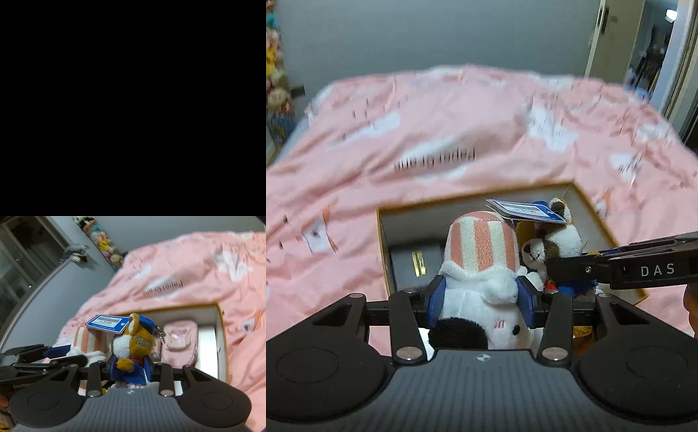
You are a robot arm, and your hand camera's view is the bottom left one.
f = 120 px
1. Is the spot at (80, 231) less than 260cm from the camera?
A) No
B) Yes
B
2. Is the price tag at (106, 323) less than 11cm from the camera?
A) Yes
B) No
B
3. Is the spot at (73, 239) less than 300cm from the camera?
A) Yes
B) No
A
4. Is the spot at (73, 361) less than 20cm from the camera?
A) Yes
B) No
A
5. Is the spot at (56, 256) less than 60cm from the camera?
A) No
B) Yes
A
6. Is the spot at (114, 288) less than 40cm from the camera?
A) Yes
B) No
B
